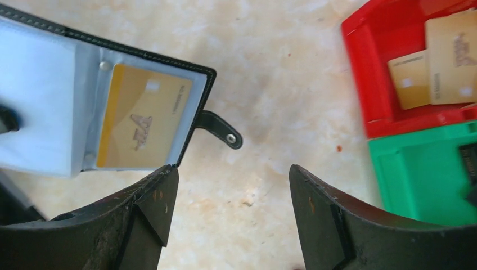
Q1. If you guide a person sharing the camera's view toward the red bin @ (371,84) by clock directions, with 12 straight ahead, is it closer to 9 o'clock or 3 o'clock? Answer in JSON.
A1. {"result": "3 o'clock"}

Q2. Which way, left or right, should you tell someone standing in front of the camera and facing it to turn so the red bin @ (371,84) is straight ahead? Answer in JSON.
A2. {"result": "left"}

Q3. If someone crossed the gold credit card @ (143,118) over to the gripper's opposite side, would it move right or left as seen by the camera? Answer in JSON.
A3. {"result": "right"}

